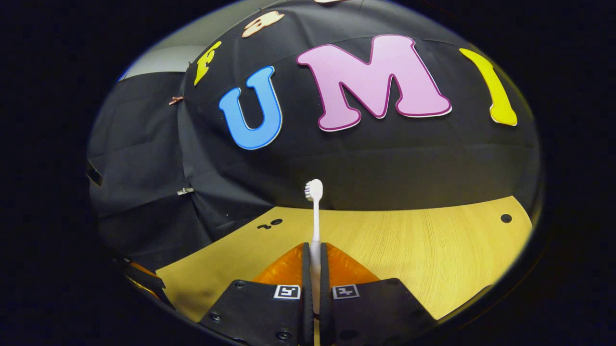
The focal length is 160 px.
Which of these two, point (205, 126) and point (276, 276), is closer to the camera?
point (276, 276)

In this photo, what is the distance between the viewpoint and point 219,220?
73.9cm

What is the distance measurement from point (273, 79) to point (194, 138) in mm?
596

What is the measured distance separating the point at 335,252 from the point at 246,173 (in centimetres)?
60.3

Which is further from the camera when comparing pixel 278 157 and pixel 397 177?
pixel 278 157

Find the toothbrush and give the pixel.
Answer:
(314,216)

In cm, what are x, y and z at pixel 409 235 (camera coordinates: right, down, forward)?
(25.8, 16.9, 31.2)

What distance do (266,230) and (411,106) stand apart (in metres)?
0.659

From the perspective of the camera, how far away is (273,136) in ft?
1.635

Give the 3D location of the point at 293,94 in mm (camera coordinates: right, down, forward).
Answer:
(-47, -284, 406)

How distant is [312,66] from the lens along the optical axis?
0.335 meters

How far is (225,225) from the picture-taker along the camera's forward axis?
2.440ft

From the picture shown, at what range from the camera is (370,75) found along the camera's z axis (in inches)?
11.34

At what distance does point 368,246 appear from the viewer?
33.5 centimetres

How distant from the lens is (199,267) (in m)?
0.349

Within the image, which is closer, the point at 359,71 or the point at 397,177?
the point at 359,71

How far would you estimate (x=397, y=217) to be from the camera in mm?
409

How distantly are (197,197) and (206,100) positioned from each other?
58.2 centimetres
